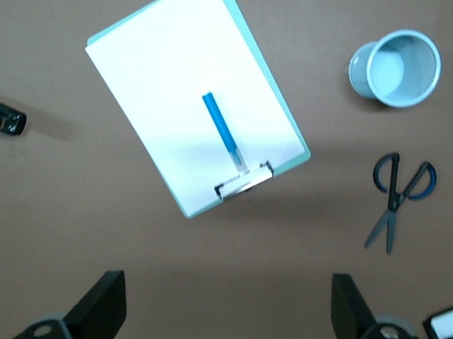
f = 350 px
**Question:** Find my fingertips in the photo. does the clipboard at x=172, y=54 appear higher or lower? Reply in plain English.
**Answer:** The clipboard at x=172, y=54 is higher in the photo.

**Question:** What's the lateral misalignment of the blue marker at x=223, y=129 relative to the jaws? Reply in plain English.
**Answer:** Lining my fingers up with the blue marker at x=223, y=129 takes a sideways move of 3.3 centimeters left.

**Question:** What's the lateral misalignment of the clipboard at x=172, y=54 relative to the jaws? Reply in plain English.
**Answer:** Lining my fingers up with the clipboard at x=172, y=54 takes a sideways move of 10.7 centimeters left.

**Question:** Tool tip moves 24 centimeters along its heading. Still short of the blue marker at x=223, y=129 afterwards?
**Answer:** Yes

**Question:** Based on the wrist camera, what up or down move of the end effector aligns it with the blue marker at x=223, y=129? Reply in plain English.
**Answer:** The up/down offset of the blue marker at x=223, y=129 from the tool axis, in the gripper's own frame, is 5.4 centimeters up.

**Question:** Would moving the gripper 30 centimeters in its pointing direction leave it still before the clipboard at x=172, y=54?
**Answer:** Yes

